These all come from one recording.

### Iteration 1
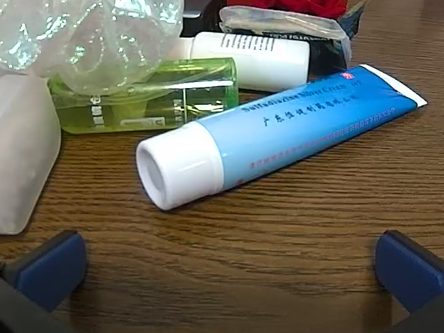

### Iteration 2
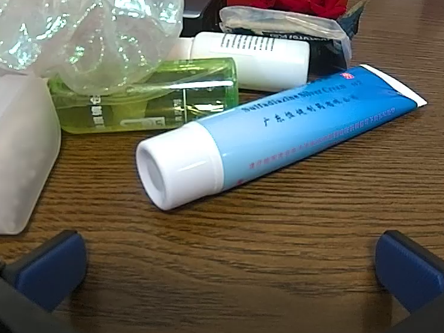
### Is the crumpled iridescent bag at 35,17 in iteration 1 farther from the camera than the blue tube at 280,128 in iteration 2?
No.

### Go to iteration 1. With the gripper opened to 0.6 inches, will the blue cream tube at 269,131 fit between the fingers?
No.

